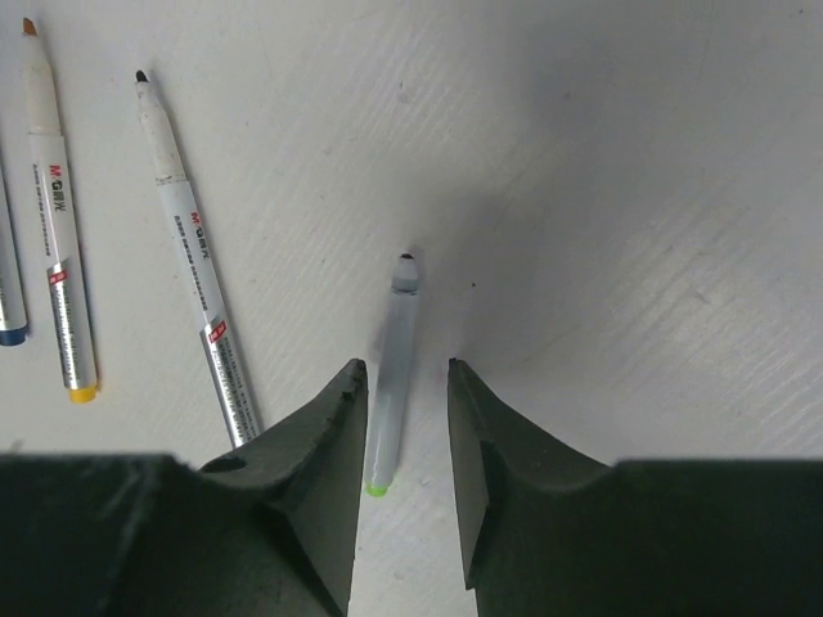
[request] Which direction and how far sideways to align the fingertips with the yellow cap at (84, 395)?
[reply] Left 12.7 centimetres.
[request] Hey, is the hand aimed at the white pen at (184, 217) to within about 4 centimetres? Return a boolean.
[reply] False
[request] Compute the depth of the white pen at (184, 217) in camera coordinates.
[reply] Approx. 15.5 centimetres.
[request] Estimate how far from the lens the yellow cap at (84, 395) is.
[reply] Approx. 19.3 centimetres.
